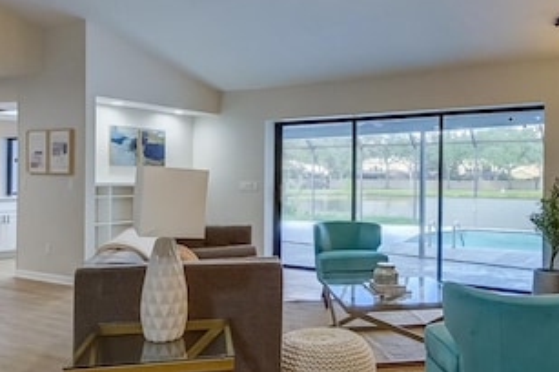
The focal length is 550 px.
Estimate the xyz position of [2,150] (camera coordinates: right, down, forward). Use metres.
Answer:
(-5.29, -0.70, 11.50)

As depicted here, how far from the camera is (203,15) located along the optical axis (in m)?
5.80

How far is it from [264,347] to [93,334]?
2.59 ft

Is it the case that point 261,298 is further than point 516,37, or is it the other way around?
point 516,37

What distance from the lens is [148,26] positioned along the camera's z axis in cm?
631

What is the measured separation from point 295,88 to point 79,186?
2.90m

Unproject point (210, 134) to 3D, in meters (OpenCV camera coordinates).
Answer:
(-0.97, -0.77, 8.29)

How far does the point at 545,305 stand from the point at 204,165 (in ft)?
22.0

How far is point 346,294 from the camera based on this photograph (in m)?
4.16

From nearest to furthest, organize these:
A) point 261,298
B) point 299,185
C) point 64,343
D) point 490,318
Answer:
point 490,318
point 261,298
point 64,343
point 299,185

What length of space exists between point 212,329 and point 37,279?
16.4 feet

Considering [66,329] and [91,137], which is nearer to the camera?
[66,329]

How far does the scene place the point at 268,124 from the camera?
7783 mm

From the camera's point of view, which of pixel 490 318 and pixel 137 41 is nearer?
pixel 490 318

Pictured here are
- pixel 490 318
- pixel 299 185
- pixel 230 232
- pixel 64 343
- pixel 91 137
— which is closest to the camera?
pixel 490 318

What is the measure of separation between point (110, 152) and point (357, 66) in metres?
3.47

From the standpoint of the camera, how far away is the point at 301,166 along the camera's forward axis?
25.7ft

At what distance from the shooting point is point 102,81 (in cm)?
662

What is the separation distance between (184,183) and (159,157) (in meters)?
5.80

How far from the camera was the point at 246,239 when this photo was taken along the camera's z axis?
208 inches

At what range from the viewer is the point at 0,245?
9.00m

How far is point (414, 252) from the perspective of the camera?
6738 mm

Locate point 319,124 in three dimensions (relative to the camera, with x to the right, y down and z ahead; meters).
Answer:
(0.58, -0.84, 7.58)
